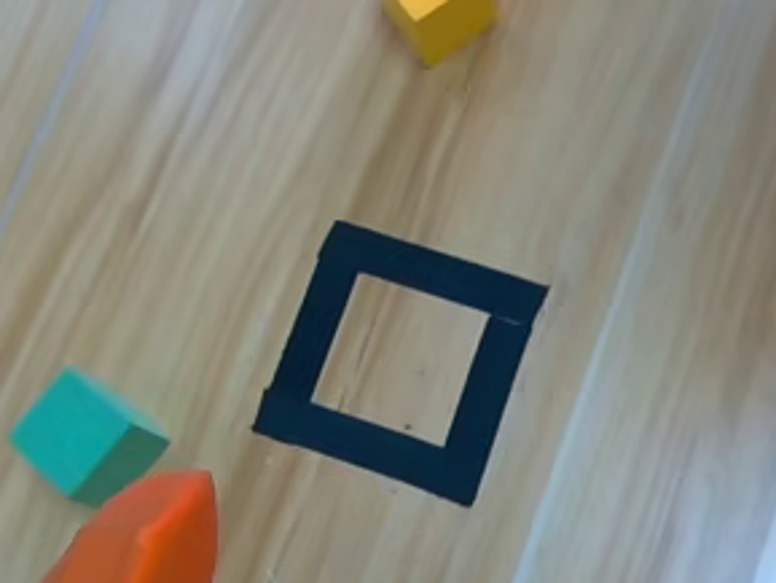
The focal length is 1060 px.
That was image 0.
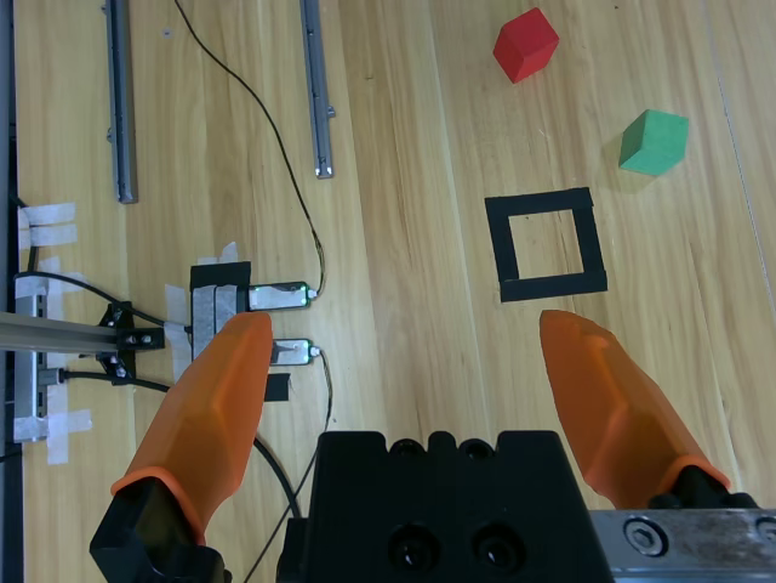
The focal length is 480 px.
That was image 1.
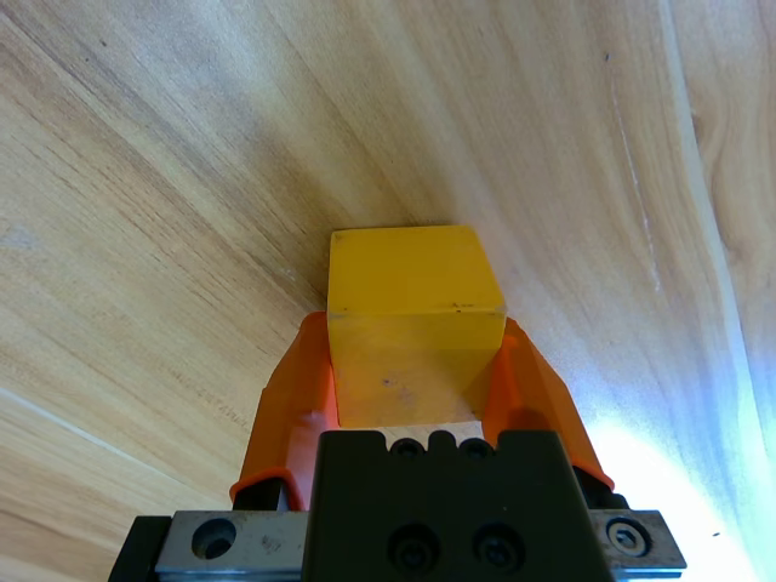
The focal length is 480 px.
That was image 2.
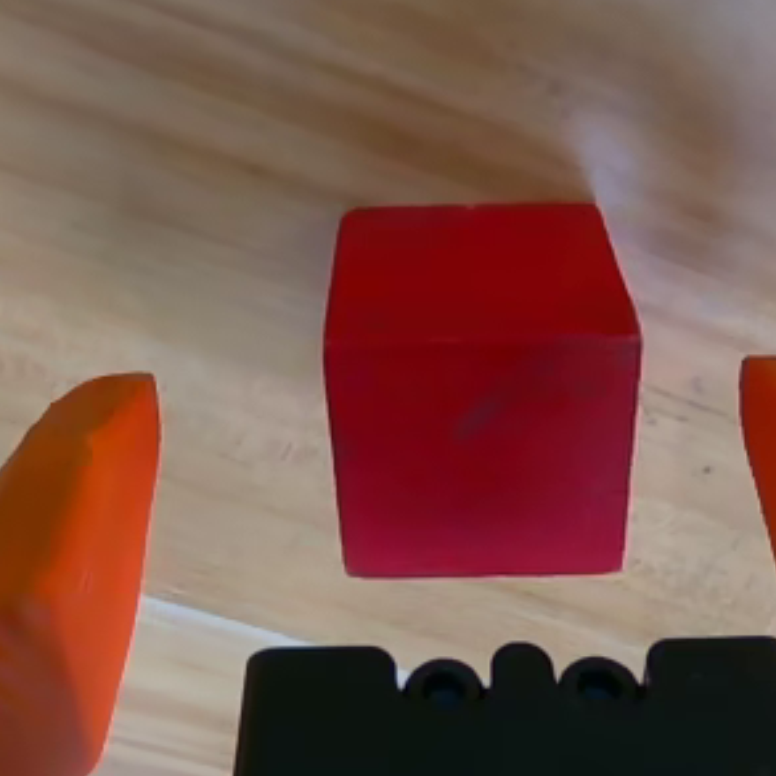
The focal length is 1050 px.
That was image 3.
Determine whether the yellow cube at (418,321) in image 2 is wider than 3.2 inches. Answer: No
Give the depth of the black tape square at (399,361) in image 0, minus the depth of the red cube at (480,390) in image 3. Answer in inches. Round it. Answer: 13
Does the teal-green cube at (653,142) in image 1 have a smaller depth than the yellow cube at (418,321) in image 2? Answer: No
